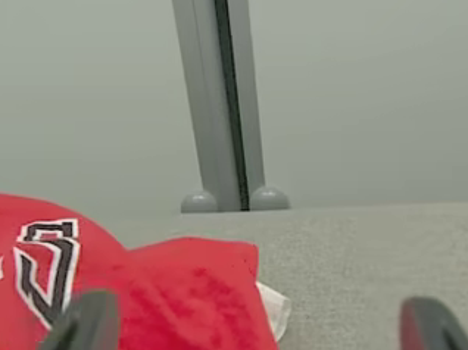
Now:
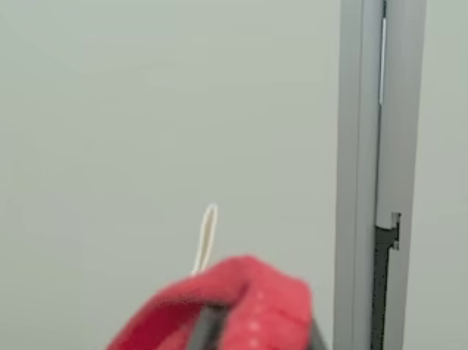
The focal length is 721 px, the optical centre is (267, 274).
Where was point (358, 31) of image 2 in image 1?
out of view
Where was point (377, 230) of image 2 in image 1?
out of view
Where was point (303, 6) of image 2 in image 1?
out of view
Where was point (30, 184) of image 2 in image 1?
out of view
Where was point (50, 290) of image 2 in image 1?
out of view
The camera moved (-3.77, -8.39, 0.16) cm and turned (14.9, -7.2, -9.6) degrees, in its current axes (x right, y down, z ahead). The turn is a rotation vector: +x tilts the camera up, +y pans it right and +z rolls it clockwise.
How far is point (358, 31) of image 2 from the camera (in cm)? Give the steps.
Same point in image 1: out of view, so can't triangulate
Depth by eye ≈ 60.5 cm
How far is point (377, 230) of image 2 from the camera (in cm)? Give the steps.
Same point in image 1: out of view, so can't triangulate
Depth by eye ≈ 65.6 cm
